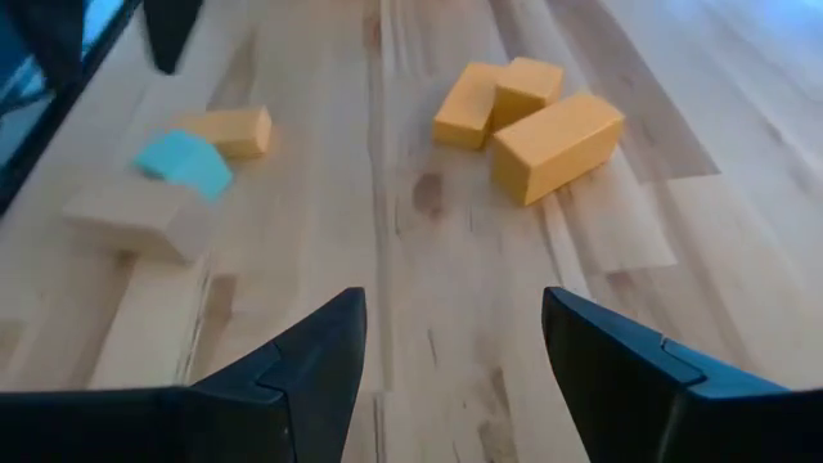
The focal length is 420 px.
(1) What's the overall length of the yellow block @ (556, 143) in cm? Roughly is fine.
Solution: 7 cm
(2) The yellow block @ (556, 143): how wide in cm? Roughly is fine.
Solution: 4 cm
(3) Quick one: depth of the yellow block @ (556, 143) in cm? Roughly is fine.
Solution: 20 cm
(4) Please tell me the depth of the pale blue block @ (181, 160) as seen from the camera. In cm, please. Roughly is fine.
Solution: 22 cm
